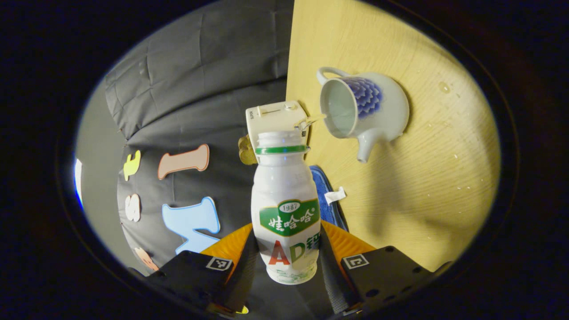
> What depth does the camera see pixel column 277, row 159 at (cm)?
9.2
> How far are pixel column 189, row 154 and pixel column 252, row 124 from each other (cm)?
43.2
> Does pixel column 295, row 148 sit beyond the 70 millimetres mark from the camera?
Yes
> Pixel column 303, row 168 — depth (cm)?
9.9
